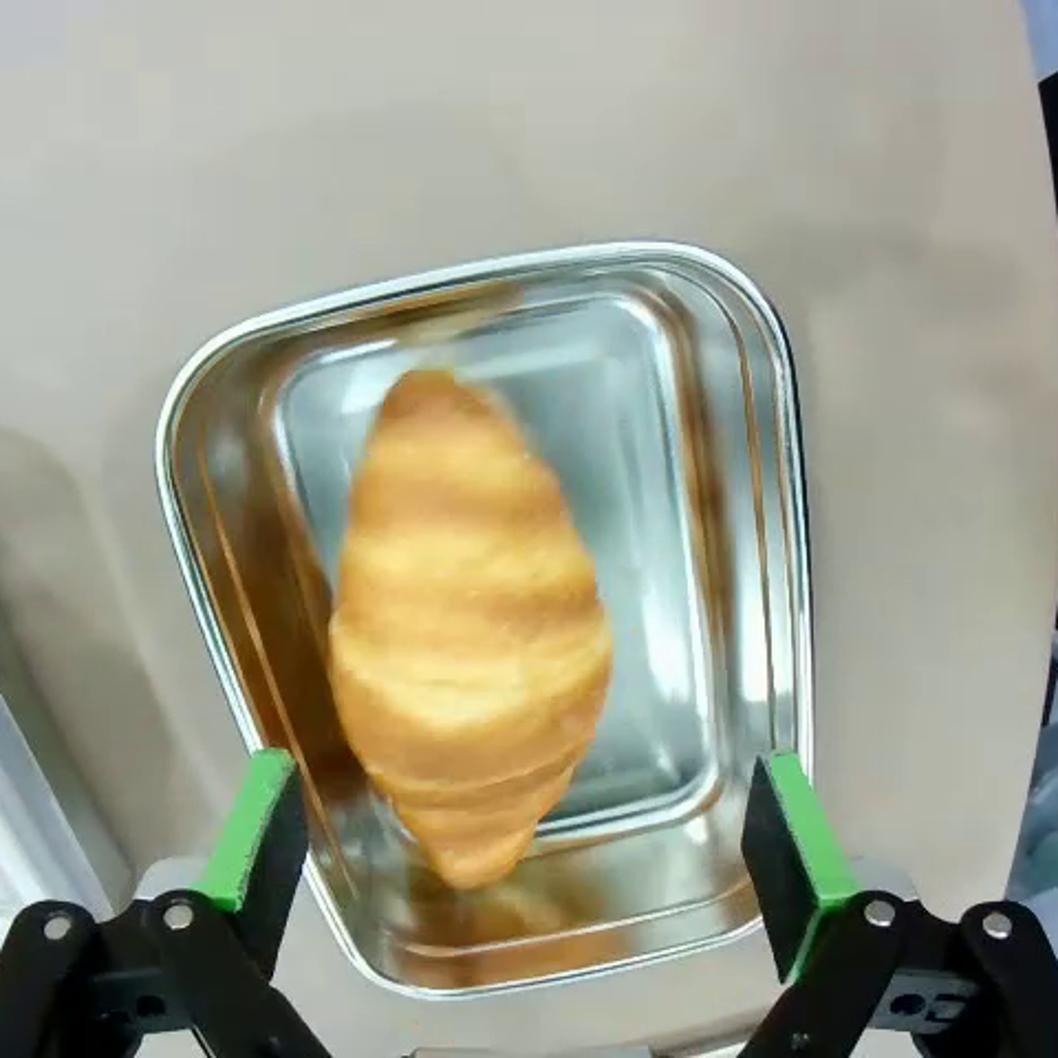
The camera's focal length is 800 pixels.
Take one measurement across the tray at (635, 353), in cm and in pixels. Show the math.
Physical size ≈ 12.8 cm
Opposite edges: (219, 676), (808, 567)
Size in pixels = sqrt((808 - 219)^2 + (676 - 567)^2) = 599 px
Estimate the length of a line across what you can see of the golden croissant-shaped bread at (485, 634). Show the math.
Physical size ≈ 6.5 cm
Opposite edges: (336, 610), (608, 654)
Size in pixels = sqrt((608 - 336)^2 + (654 - 610)^2) = 276 px
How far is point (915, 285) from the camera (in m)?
0.200
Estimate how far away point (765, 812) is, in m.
0.121
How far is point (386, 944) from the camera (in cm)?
20.4
